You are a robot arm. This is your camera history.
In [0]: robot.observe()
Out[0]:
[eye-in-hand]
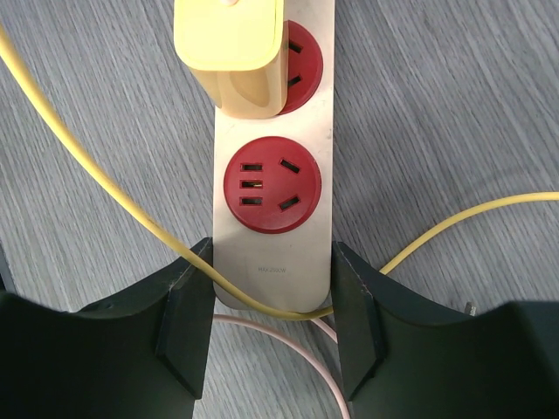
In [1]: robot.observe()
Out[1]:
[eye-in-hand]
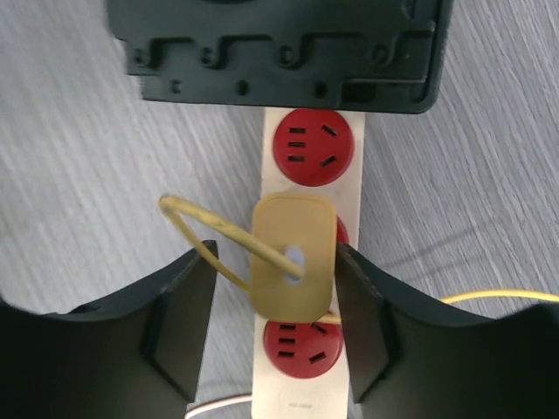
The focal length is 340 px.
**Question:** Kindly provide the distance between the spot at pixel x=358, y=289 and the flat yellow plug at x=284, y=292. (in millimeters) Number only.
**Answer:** 32

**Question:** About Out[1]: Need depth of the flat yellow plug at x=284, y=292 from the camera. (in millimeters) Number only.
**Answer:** 129

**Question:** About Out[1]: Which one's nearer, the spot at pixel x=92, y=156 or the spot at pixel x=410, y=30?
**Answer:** spot at pixel x=410, y=30

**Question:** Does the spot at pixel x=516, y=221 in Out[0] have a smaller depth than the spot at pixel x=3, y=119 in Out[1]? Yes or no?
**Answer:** yes

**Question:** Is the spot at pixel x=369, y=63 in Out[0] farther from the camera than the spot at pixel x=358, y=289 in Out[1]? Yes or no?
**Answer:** yes

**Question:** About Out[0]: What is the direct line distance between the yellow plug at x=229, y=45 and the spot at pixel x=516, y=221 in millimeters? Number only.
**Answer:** 130

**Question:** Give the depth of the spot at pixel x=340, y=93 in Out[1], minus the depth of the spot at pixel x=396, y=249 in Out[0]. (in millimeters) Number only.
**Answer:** -69

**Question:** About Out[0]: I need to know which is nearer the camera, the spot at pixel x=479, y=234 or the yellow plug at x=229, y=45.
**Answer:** yellow plug at x=229, y=45

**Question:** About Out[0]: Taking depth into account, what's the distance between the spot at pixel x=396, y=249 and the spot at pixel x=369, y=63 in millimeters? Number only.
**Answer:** 83

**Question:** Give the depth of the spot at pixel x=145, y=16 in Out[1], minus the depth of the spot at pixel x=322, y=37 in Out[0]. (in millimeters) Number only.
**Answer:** -44

